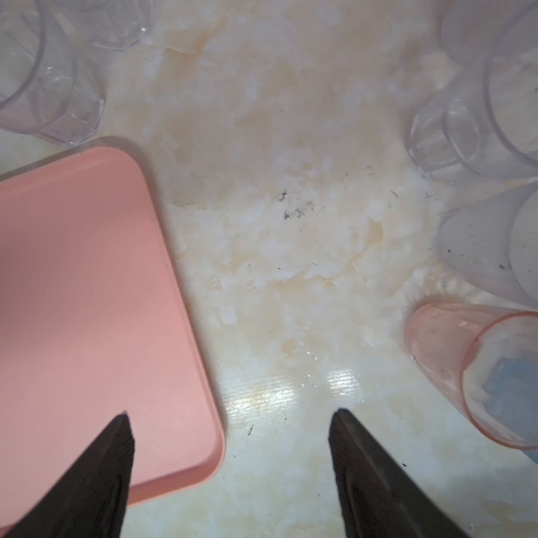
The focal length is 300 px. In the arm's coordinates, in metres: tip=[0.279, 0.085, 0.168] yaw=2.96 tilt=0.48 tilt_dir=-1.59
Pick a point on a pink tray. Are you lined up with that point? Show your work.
Pink tray: at (8, 323)
Where the gripper would land: (244, 321)
Offset right in the image: about -0.202 m
Offset up in the image: about -0.005 m
Image right, in the arm's axes = (cos(yaw), sin(yaw)) = (cos(2.96), sin(2.96)) = (-0.984, 0.181)
Image up, in the arm's axes = (-sin(yaw), cos(yaw)) = (-0.181, -0.984)
Move = offset right * image right + offset up * image up = -0.202 * (-0.984, 0.181) + (-0.005) * (-0.181, -0.984) = (0.200, -0.032) m
Target = tip + move = (0.279, 0.085) + (0.200, -0.032) = (0.479, 0.053) m
Distance to move = sqrt(0.200^2 + (-0.032)^2) = 0.203 m
Lined up (within 0.02 m)? 0.203 >= 0.02, so no
